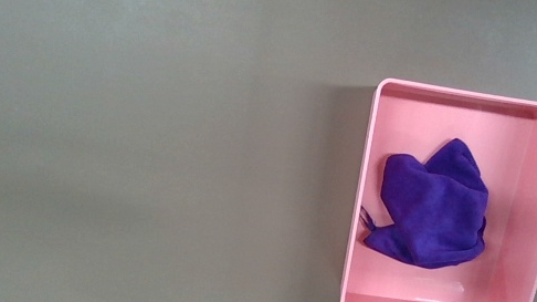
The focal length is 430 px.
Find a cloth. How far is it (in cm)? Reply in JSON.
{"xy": [431, 207], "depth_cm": 55.8}
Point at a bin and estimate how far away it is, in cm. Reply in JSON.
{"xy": [471, 96], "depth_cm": 50.0}
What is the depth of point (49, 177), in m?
0.590
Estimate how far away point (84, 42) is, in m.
0.545
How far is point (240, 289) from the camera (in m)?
0.638
